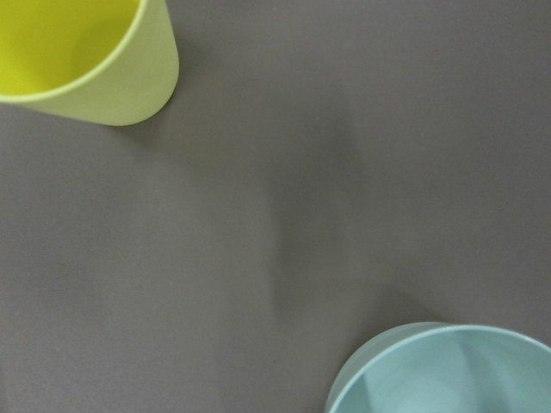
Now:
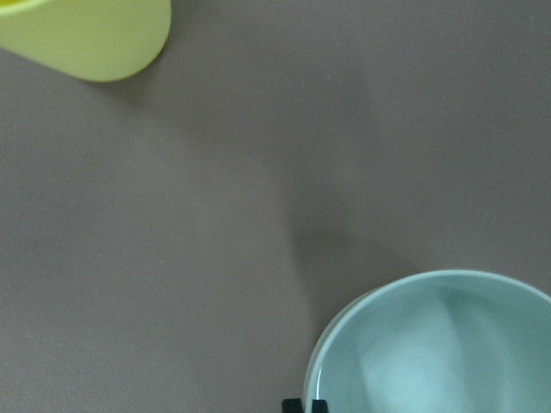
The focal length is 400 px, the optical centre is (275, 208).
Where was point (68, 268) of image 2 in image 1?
[90, 288]
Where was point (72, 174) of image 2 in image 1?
[94, 205]
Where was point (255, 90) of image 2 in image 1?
[253, 130]
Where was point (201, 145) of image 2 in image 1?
[206, 179]
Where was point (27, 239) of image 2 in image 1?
[55, 262]
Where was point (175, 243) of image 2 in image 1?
[182, 266]
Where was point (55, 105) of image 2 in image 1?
[80, 146]
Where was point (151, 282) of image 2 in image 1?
[161, 300]
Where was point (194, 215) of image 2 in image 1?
[199, 241]
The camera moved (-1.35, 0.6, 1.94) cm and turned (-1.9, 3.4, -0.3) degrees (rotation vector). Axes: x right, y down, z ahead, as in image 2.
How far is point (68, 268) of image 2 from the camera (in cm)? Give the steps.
Match in image 1: (90, 288)
Lens distortion: small
Without the rotation = (90, 288) rotated by (1.9, -3.4, 0.3) degrees = (61, 275)
Parallax in x = 61 - 68 = -7 px, too small to triangulate
Estimated depth ≈ 16.7 cm
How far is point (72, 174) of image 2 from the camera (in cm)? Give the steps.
Match in image 1: (94, 205)
Lens distortion: small
Without the rotation = (94, 205) rotated by (1.9, -3.4, 0.3) degrees = (64, 190)
Parallax in y = 190 - 174 = 16 px
Pixels from centre = 190 - 208 = -18 px
Depth = (focal length · move down - pixels from centre · move ahead) / parallax = (400 · 0.6 - (-18) · 1.94) / 16 = (240 - (-34.92)) / 16 = 274.92 / 16 = 17.2 cm
